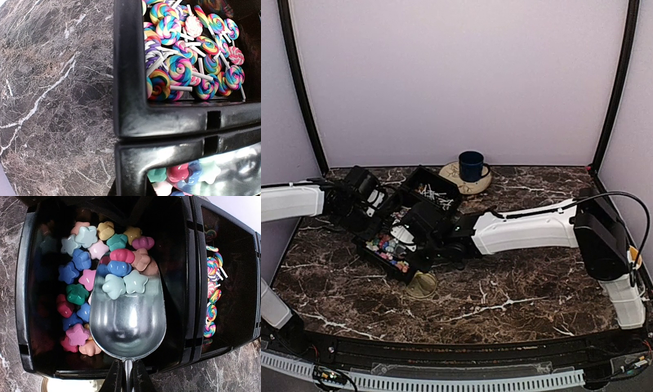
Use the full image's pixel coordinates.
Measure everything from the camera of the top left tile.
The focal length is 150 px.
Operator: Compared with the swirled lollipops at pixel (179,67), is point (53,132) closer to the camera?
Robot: no
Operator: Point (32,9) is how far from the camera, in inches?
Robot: The camera is 7.8 in from point (32,9).
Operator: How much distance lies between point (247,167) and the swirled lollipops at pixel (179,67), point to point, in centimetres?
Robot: Around 11.1 cm.
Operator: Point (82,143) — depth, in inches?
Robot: I'd say 6.9 in.
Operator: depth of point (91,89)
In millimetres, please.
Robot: 174 mm from the camera.
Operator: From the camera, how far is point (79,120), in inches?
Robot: 7.0 in or so.
